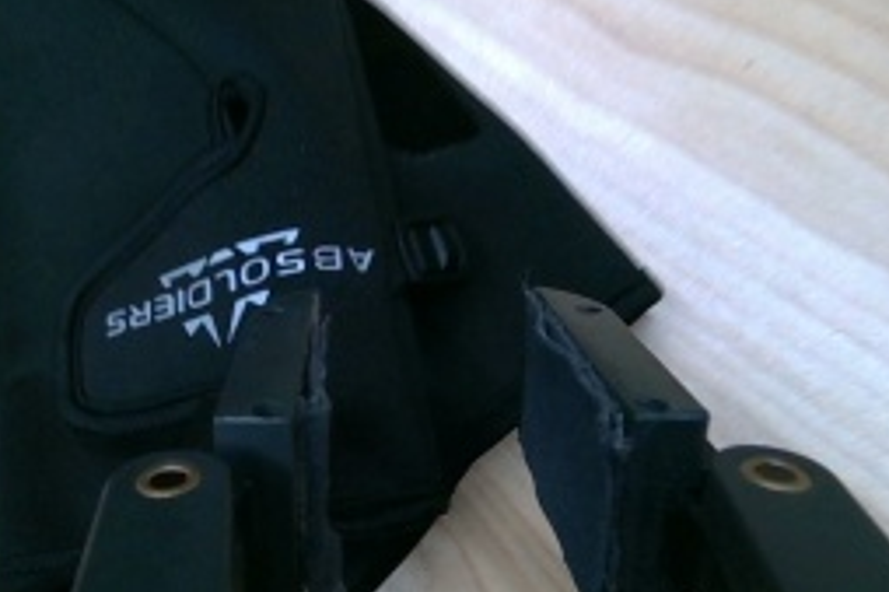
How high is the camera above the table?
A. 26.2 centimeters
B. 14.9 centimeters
B.

